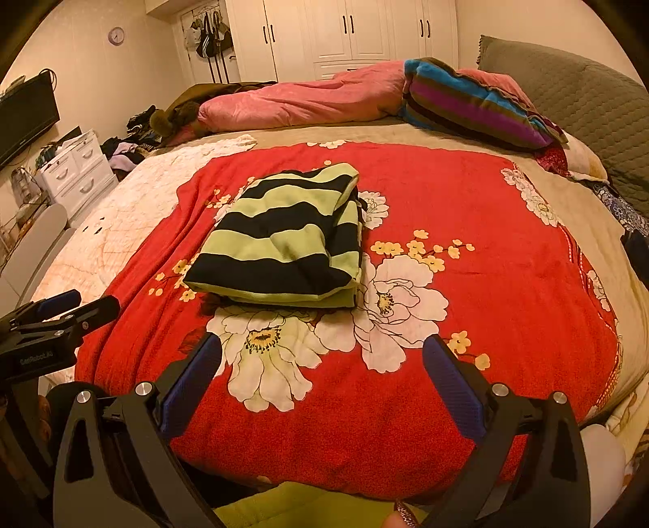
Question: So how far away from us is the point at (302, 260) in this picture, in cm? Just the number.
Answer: 25.4

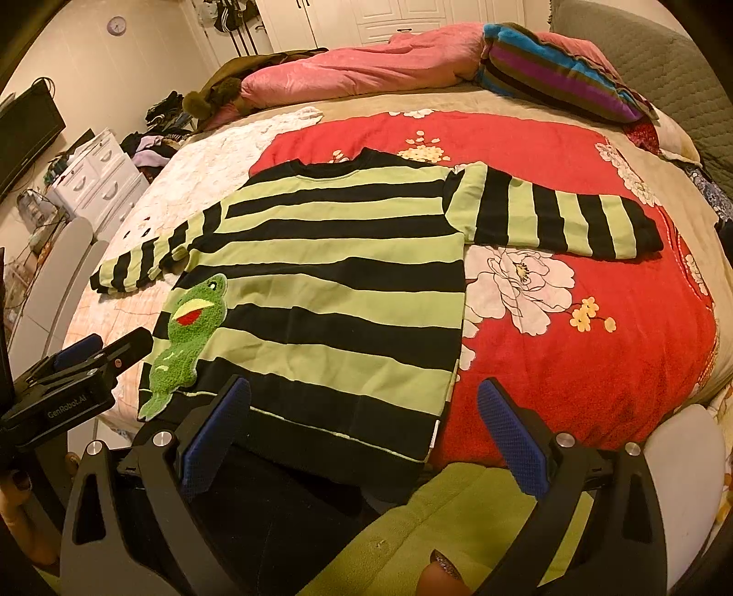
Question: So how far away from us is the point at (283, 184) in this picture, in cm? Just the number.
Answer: 47.4

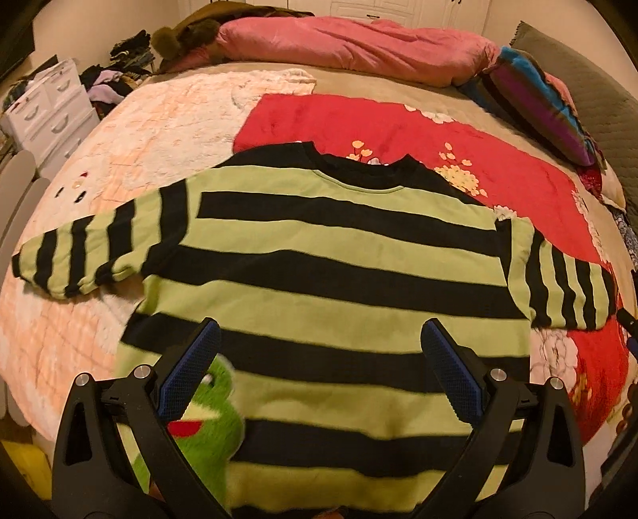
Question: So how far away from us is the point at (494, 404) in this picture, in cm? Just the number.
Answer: 4.9

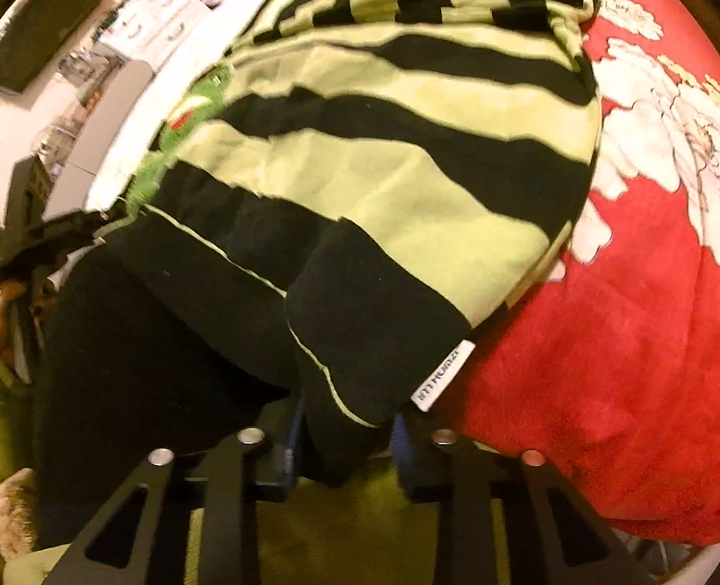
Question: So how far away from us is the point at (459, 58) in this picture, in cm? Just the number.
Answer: 14.0

